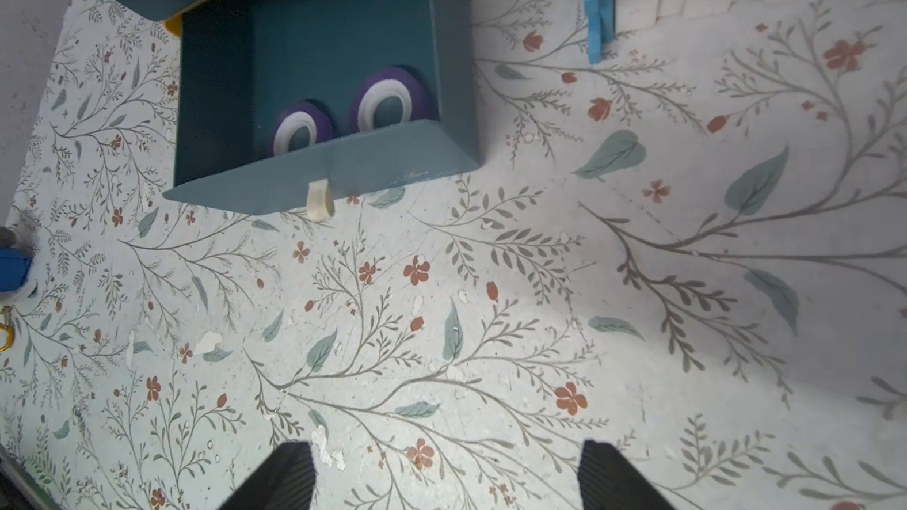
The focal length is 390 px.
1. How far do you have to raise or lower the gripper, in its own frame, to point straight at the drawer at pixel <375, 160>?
up: 3.5 cm
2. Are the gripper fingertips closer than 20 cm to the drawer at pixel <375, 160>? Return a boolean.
true
